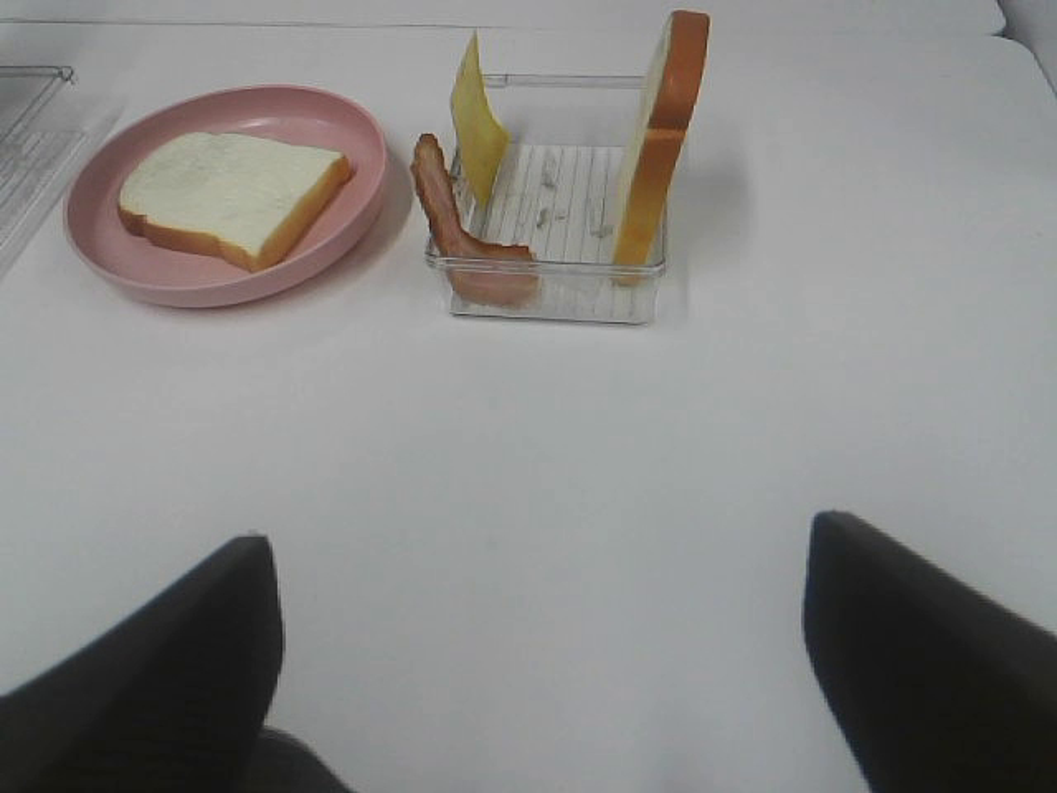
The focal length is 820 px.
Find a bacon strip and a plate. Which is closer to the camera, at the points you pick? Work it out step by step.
Bacon strip: pixel (512, 289), depth ≈ 46.6 cm
Plate: pixel (309, 116), depth ≈ 60.3 cm
Compare the depths: 46.6 < 60.3
Closer to the camera: bacon strip
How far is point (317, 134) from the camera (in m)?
0.597
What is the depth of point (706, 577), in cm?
37.5
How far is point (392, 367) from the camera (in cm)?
46.6
